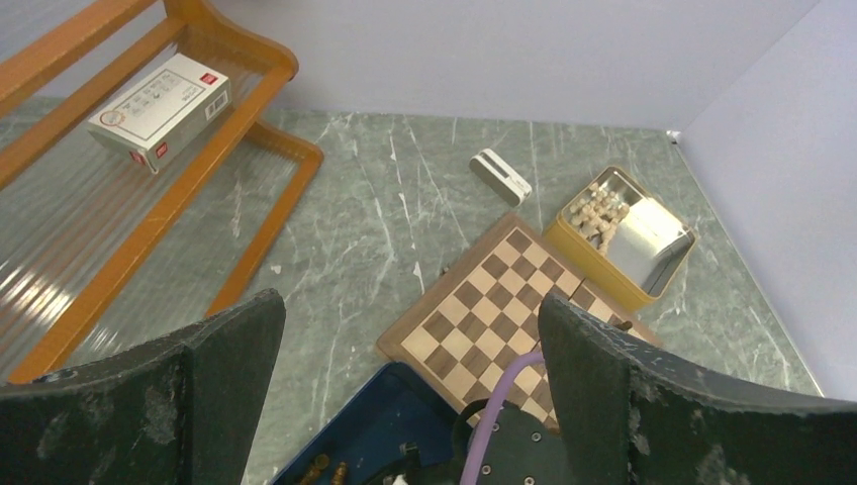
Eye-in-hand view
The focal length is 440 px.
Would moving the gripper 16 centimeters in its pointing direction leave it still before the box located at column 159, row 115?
Yes

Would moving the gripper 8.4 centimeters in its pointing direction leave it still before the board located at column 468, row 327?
Yes

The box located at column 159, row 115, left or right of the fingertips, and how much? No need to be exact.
23 centimeters to the left to line up with the box located at column 159, row 115.

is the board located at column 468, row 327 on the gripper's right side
Yes

